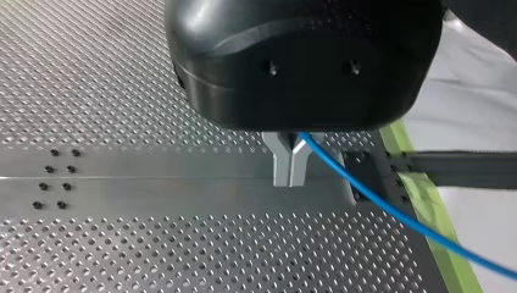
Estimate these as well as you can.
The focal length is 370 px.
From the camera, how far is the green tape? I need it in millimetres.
I'd say 513 millimeters.

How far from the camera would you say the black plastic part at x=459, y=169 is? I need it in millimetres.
Close to 639 millimeters.

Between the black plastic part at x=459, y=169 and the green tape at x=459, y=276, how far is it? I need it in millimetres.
Looks like 203 millimeters.

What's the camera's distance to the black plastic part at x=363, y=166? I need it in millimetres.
607 millimeters from the camera.

